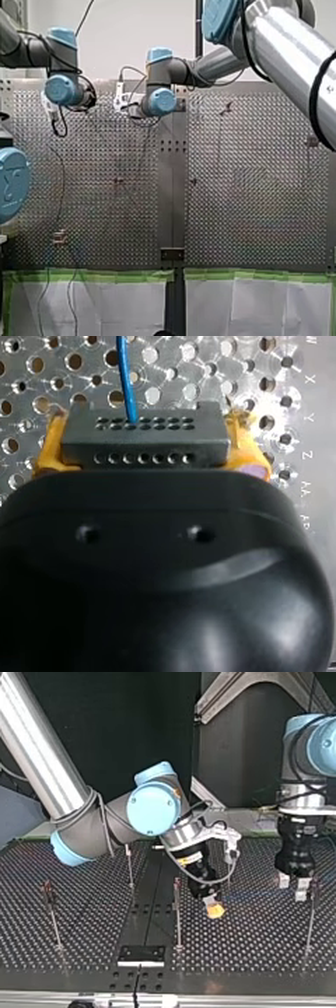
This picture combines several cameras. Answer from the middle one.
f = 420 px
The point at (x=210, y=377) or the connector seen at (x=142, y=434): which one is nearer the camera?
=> The connector seen at (x=142, y=434).
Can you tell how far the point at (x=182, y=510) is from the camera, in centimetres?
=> 8 cm.
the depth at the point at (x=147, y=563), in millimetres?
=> 71 mm.
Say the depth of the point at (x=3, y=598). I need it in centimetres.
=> 7 cm.
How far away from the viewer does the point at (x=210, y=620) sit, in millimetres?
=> 68 mm.
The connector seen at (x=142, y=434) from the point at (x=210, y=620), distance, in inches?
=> 3 in.
